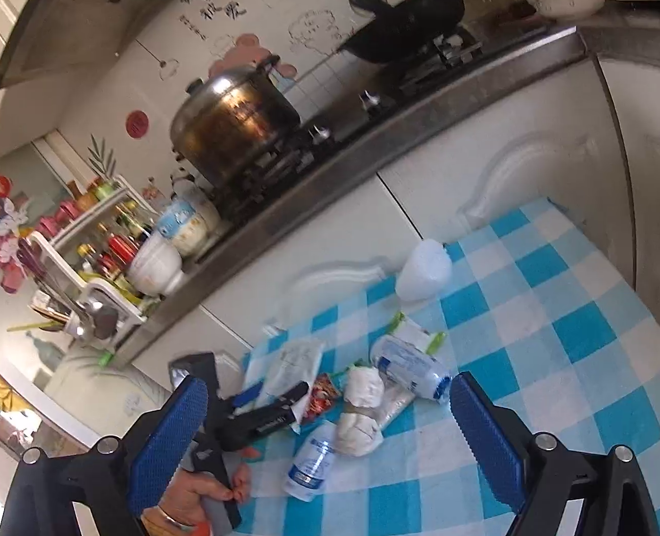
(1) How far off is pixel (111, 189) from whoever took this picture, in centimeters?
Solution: Approx. 80.6 centimeters
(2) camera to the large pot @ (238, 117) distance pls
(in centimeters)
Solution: Approx. 53.6 centimeters
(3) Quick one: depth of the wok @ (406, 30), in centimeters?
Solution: Approx. 41.8 centimeters
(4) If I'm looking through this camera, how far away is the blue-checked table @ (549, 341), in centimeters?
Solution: Approx. 25.0 centimeters
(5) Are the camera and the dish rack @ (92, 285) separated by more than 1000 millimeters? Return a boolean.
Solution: False
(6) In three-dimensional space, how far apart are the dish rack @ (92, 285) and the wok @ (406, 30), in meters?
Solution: Approx. 0.823 meters
